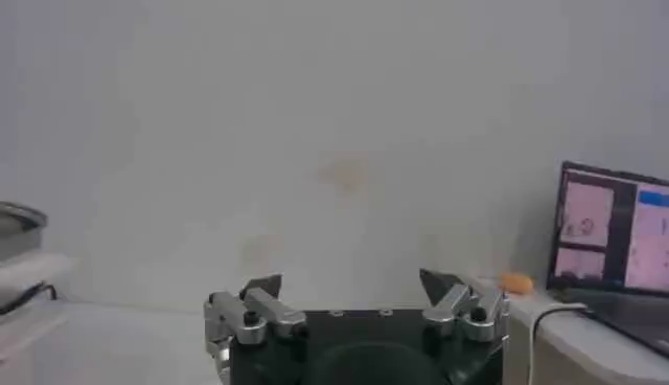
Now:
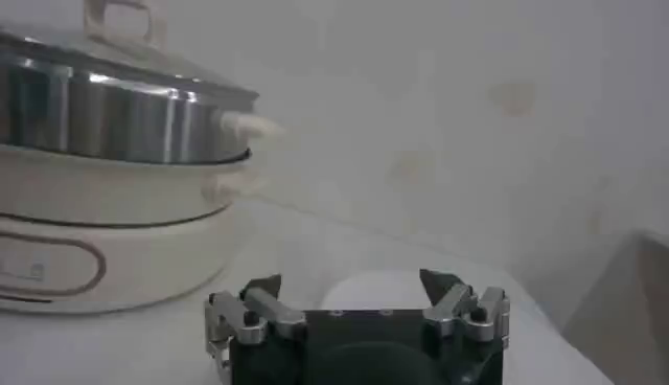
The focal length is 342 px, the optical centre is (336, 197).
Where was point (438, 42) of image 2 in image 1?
[268, 132]
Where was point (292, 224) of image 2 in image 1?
[135, 331]
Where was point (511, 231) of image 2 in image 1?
[364, 295]
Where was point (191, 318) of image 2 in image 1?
out of view
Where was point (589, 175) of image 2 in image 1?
[418, 235]
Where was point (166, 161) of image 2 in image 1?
out of view
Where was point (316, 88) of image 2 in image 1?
[153, 182]
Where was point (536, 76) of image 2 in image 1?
[360, 156]
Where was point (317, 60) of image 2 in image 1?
[150, 154]
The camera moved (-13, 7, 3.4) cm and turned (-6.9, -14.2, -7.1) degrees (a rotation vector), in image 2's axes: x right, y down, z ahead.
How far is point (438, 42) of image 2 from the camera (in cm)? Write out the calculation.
Same point in image 1: (268, 132)
Lens distortion: small
Corrected for the turn = (268, 132) rotated by (6.9, 14.2, 7.1) degrees = (364, 87)
Parallax in x = 364 - 438 = -74 px
Pixels from centre = 364 - 336 = 28 px
Depth = (focal length × move right - pixels from centre × move ahead) / parallax = (342 × (-13) - 28 × 3.4) / (-74) = (-4446 - 95.2) / (-74) = -4541.2 / (-74) = 61.4 cm
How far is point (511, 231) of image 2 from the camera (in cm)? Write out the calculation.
Same point in image 1: (364, 295)
Lens distortion: small
Corrected for the turn = (364, 295) rotated by (6.9, 14.2, 7.1) degrees = (440, 263)
Parallax in x = 440 - 511 = -71 px
Pixels from centre = 440 - 336 = 104 px
Depth = (focal length × move right - pixels from centre × move ahead) / parallax = (342 × (-13) - 104 × 3.4) / (-71) = (-4446 - 353.6) / (-71) = -4799.6 / (-71) = 67.6 cm
